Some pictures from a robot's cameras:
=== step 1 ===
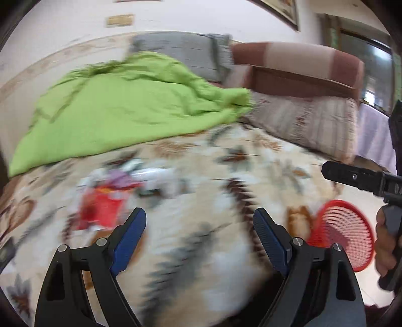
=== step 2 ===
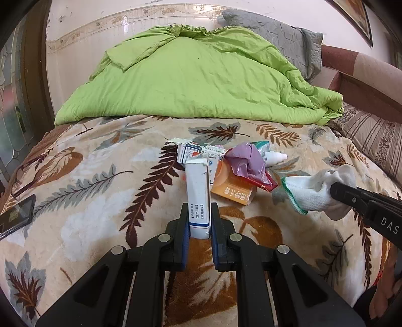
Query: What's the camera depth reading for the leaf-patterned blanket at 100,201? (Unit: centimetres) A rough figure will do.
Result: That's 19 cm.
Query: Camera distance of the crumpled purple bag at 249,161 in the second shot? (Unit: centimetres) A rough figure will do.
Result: I'd say 19 cm.
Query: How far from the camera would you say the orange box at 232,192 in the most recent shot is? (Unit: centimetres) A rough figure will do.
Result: Roughly 20 cm.
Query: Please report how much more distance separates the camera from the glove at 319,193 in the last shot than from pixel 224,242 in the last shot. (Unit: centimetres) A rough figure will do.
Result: The glove at 319,193 in the last shot sits 6 cm further back.
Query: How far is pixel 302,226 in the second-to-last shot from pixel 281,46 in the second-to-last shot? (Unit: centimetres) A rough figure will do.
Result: Best guess: 95 cm.
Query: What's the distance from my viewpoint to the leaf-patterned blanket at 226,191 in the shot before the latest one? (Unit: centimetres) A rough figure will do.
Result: Roughly 34 cm from the viewpoint.
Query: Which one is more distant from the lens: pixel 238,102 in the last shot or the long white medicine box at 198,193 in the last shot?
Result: Farther: pixel 238,102 in the last shot
